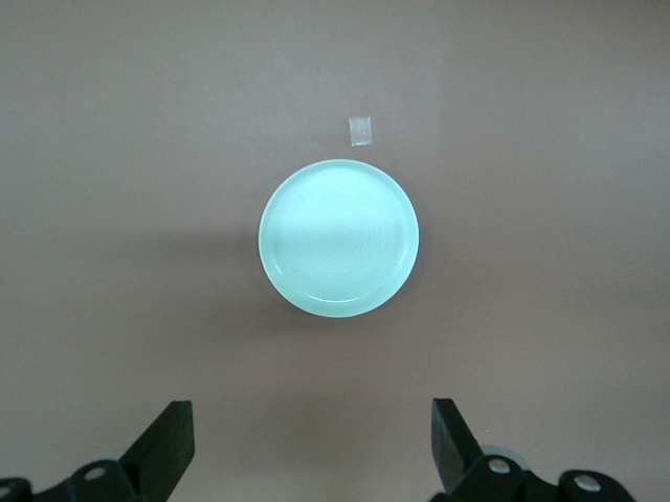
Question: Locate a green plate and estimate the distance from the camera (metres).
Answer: <337, 236>, 0.484 m

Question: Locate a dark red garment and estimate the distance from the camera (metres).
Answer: Not visible.

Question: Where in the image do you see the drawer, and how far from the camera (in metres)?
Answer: Drawer not visible.

